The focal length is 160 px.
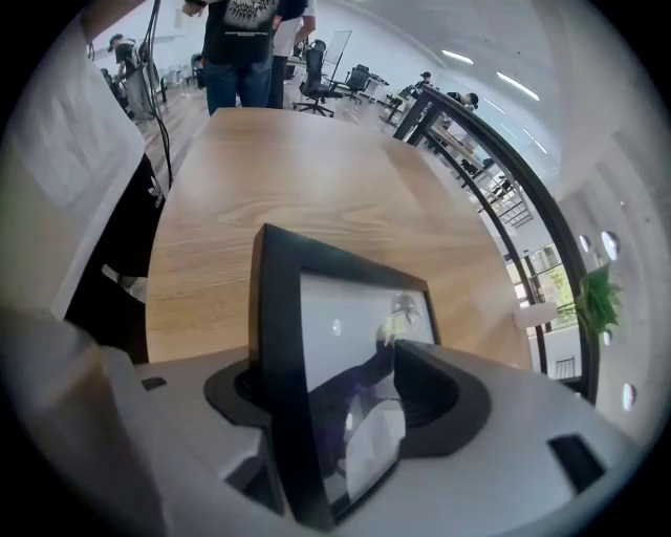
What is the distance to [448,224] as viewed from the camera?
32.4cm

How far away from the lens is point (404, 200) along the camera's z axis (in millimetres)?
284

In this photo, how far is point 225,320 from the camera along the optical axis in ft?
0.367

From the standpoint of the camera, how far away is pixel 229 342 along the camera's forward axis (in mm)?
110

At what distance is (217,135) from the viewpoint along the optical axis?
0.607 feet

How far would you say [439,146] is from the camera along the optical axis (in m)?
0.661
